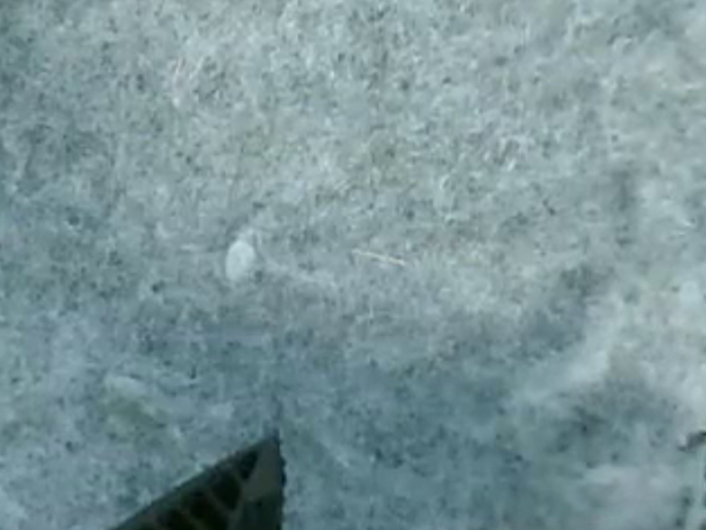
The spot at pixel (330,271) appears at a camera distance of 145 millimeters.
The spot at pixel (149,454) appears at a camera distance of 145 millimeters.
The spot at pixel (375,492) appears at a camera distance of 139 millimeters.
